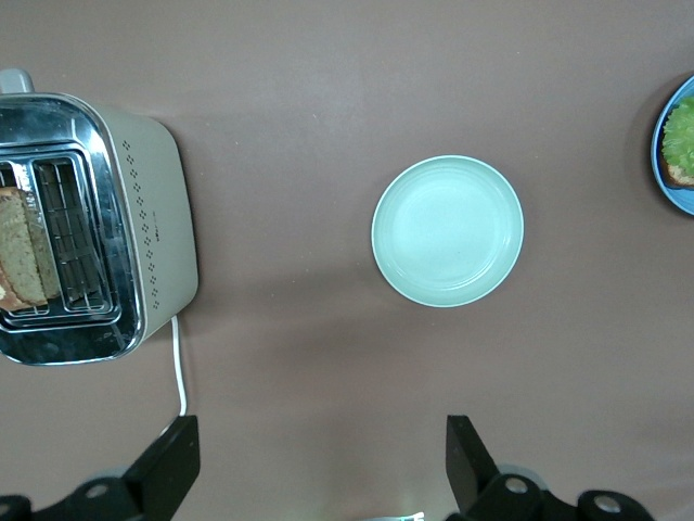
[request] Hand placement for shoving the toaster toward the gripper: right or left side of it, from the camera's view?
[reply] left
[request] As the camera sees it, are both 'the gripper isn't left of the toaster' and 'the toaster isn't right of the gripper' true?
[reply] yes
